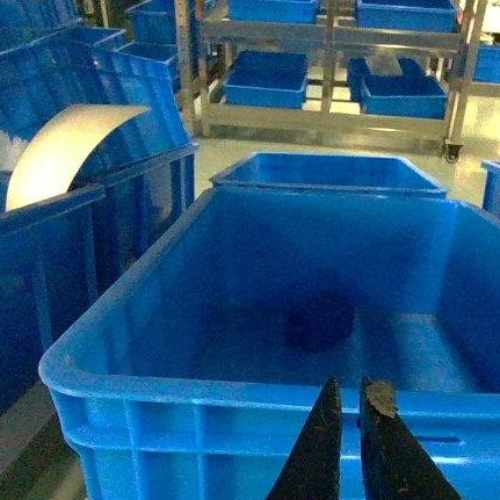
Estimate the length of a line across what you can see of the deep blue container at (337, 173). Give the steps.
Actual size ~ 31.3 cm
Endpoints: (227, 169), (432, 178)
Apparent size = sqrt((432 - 227)**2 + (178 - 169)**2) = 205 px
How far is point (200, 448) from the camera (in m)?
0.18
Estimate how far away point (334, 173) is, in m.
0.97
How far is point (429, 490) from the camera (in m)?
0.07
